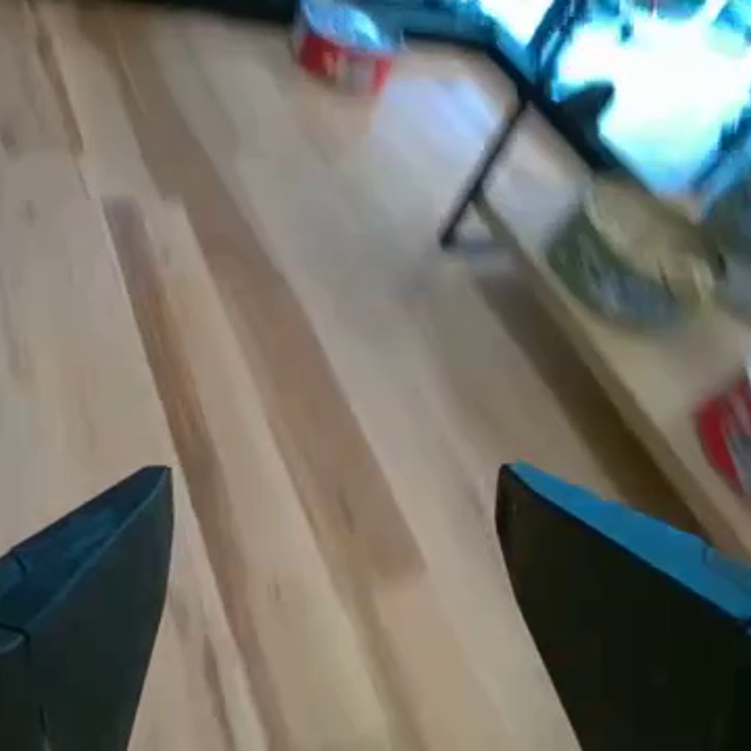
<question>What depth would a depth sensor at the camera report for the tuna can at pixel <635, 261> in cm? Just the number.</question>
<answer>33</answer>
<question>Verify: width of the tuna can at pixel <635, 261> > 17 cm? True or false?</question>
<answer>false</answer>
